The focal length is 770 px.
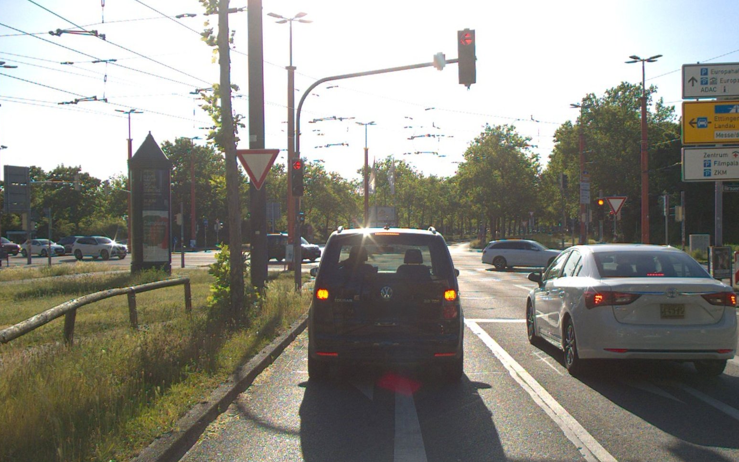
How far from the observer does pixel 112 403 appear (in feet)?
20.7

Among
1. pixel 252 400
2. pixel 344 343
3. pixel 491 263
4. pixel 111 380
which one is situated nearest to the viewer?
pixel 111 380

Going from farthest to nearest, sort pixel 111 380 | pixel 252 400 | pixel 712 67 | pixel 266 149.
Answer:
pixel 712 67 > pixel 266 149 > pixel 252 400 > pixel 111 380

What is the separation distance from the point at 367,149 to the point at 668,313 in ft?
236

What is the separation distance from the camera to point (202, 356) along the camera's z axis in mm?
8414

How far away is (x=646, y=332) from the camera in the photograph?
801 centimetres

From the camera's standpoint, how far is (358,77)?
17.8 metres

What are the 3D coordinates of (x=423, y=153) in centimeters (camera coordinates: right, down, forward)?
(253, -349, 3621)

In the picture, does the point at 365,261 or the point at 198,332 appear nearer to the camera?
the point at 365,261

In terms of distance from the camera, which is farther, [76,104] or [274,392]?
[76,104]

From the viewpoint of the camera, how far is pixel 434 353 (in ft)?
26.0

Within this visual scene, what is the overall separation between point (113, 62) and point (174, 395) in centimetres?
1706

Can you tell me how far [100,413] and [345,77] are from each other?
42.9ft

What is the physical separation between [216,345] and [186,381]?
1.85 metres

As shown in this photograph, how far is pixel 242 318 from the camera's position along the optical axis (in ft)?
40.1

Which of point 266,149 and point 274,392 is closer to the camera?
point 274,392

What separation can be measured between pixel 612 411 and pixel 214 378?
384cm

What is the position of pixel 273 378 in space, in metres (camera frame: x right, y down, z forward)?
(-1.07, 1.55, 8.57)

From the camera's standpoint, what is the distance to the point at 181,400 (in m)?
6.59

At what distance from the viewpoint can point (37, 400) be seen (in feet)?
18.5

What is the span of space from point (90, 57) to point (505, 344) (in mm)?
15005

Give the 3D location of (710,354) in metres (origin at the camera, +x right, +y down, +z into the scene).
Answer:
(3.57, 1.24, 7.98)

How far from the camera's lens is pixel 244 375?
7.93m
